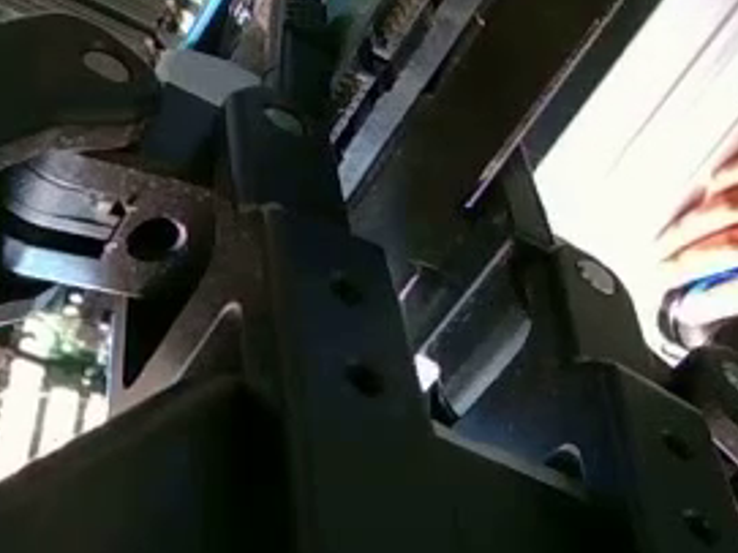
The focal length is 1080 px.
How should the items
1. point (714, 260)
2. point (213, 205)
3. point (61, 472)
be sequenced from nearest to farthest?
point (61, 472) < point (213, 205) < point (714, 260)

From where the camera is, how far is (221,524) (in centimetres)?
7.5

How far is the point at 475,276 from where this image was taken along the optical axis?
5.66 inches

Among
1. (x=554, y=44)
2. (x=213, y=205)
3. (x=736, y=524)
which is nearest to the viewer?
(x=736, y=524)

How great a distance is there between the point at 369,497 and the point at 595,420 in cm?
3.5

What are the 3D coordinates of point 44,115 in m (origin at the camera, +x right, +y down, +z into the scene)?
(-0.031, -0.015, 0.100)

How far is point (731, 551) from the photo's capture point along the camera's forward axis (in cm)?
9.0

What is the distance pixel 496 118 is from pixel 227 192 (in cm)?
4.4

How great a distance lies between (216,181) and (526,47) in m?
0.046

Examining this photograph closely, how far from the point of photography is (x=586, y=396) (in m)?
0.107

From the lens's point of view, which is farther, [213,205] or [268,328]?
[213,205]

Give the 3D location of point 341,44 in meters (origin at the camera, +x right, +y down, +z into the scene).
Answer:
(-0.004, -0.032, 0.145)

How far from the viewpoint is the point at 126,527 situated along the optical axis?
0.071m

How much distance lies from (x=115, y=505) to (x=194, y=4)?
1.293 ft

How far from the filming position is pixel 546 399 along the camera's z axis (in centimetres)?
11.6

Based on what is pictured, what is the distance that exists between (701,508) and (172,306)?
59 mm

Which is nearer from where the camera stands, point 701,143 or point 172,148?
point 172,148

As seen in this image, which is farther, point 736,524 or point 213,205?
point 213,205

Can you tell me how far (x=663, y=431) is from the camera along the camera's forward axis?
0.329 ft

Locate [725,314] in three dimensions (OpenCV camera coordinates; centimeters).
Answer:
(17.1, 1.7, 53.0)

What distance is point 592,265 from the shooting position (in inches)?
5.38

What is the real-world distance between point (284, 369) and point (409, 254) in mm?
71

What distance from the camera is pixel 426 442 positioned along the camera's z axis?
8.2 cm
